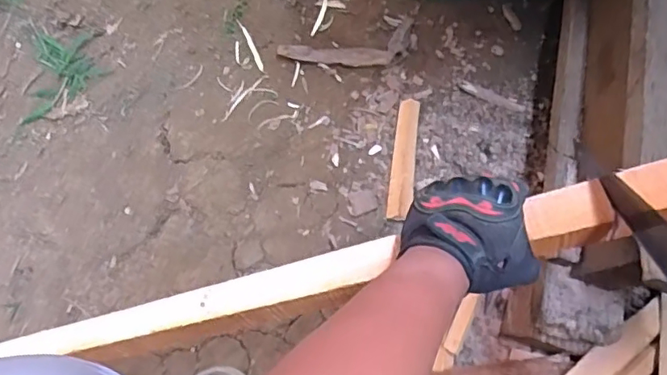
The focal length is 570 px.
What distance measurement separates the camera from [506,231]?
1.499 ft

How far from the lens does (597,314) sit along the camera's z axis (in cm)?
62.5

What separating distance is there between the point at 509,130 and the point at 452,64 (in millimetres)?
132

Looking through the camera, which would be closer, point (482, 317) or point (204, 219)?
point (482, 317)

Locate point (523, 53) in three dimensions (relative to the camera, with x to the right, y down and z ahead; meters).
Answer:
(0.288, -0.204, 0.851)

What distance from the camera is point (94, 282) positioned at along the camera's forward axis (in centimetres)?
76.9

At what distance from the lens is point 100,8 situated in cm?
92.9

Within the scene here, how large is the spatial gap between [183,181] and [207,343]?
0.751 ft

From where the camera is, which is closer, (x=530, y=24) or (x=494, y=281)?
(x=494, y=281)

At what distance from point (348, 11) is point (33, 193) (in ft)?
1.754

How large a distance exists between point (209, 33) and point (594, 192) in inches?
25.03

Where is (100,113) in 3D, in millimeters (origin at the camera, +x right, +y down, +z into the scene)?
(-349, -111, 868)

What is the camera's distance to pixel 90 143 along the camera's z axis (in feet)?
2.798

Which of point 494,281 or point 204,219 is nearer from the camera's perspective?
point 494,281

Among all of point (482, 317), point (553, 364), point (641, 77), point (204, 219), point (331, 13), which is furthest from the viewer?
point (331, 13)

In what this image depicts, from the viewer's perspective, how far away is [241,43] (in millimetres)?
888

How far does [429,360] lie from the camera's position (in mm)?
346

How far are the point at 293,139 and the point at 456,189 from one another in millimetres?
385

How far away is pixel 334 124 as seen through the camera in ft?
2.723

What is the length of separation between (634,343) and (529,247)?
273mm

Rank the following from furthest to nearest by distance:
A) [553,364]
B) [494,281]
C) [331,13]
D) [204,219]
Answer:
[331,13] → [204,219] → [553,364] → [494,281]

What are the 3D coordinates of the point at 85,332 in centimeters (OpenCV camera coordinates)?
(-23.1, 13.5, 53.9)

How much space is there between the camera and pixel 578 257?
0.611 metres
